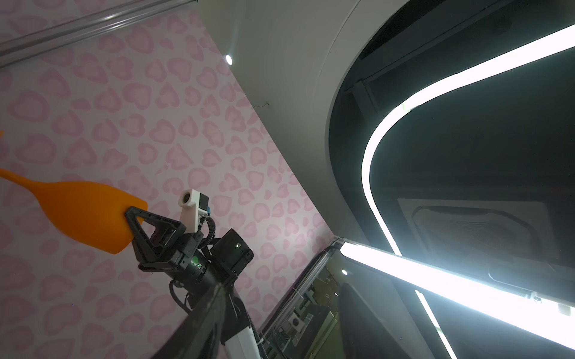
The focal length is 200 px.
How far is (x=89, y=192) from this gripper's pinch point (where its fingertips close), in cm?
30.9

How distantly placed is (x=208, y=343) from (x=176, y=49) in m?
0.79

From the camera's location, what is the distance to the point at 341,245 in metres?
0.84

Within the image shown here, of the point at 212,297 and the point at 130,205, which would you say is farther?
the point at 130,205

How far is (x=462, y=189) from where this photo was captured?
65.81 inches

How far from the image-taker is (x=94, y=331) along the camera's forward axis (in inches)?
21.22

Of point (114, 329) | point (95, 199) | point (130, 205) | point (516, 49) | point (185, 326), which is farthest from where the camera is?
point (516, 49)

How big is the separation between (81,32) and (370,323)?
0.81 m

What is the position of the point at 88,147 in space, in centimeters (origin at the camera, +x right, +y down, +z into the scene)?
(-51.5, -8.2, 54.3)

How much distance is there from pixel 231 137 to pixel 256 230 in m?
0.34

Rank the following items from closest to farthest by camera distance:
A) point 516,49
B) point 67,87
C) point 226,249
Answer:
point 226,249, point 67,87, point 516,49

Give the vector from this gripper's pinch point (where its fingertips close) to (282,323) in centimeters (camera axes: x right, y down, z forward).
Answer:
(1.2, 45.6, 66.2)

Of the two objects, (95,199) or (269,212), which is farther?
(269,212)

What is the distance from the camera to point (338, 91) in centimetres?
180.8

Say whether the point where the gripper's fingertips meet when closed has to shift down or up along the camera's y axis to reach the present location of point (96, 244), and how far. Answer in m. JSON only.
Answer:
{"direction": "down", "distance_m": 0.032}

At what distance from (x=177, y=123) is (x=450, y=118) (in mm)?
1918

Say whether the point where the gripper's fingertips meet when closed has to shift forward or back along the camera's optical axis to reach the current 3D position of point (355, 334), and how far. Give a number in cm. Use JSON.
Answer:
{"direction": "back", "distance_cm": 2.0}

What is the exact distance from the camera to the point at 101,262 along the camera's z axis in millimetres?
551

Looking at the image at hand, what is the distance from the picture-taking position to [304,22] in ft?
5.31

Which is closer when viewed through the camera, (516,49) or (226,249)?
(226,249)

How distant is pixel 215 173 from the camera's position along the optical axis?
704 millimetres

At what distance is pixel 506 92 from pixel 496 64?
1.516 feet

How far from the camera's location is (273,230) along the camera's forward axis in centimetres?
79.9

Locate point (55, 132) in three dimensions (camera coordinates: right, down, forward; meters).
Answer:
(-0.572, -0.112, 0.512)

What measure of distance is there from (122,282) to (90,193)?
1.452ft

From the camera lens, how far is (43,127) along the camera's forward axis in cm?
50.2

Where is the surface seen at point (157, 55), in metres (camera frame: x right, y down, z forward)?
(-0.378, -0.358, 0.621)
